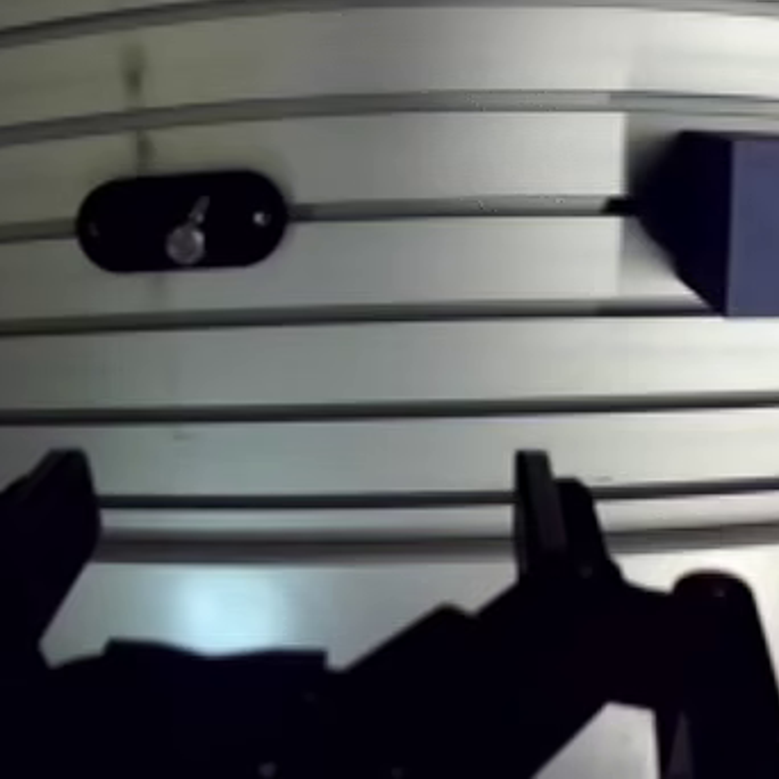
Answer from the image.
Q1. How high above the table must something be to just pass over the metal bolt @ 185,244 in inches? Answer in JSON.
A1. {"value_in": 2.1}

